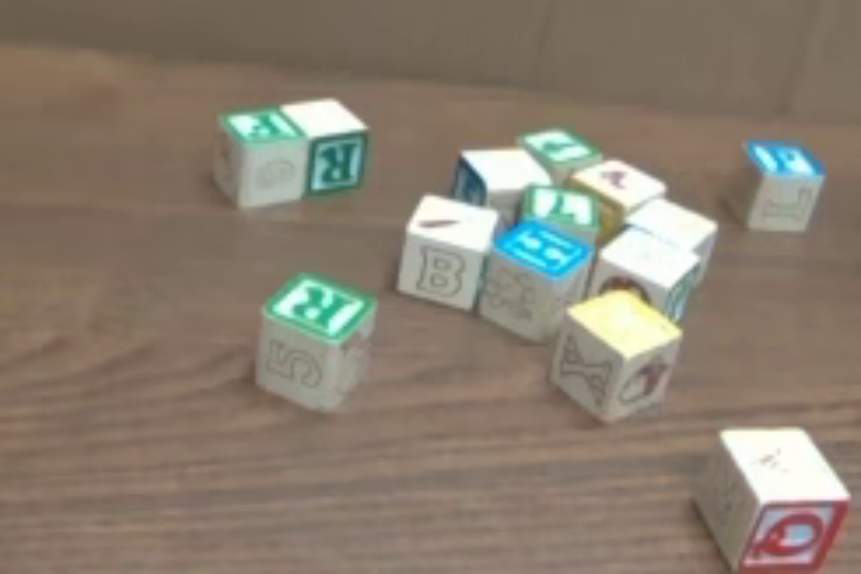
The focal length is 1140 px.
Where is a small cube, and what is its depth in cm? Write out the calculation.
Location: (453, 229)
Edges: (432, 297), (460, 203)
Size in the image = √((460 − 432)² + (297 − 203)²) = 98 px
Physical size ≈ 3.7 cm
Depth = focal length × physical size ÷ size in the image = 1140 × 3.7 ÷ 98 = 43.0 cm
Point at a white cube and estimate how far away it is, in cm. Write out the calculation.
Location: (537, 264)
Edges: (511, 327), (555, 231)
Size in the image = √((555 − 511)² + (327 − 231)²) = 106 px
Physical size ≈ 3.9 cm
Depth = focal length × physical size ÷ size in the image = 1140 × 3.9 ÷ 106 = 41.9 cm
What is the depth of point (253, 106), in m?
0.573
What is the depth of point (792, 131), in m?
0.640
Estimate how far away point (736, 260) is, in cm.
50.1
